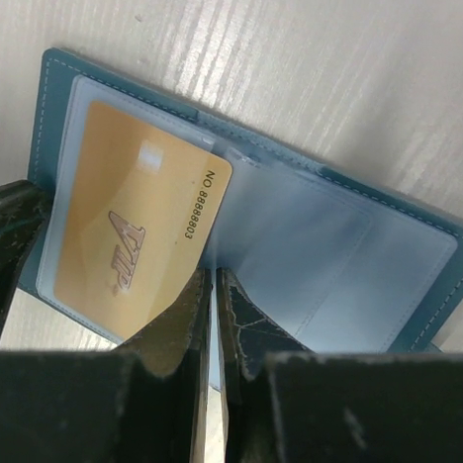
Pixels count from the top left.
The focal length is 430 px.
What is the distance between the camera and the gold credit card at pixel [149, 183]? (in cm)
14.5 cm.
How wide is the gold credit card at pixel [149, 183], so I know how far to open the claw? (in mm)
53 mm.
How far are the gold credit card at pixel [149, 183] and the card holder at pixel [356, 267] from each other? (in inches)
2.9 in.
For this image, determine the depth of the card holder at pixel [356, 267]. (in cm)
14.0 cm.
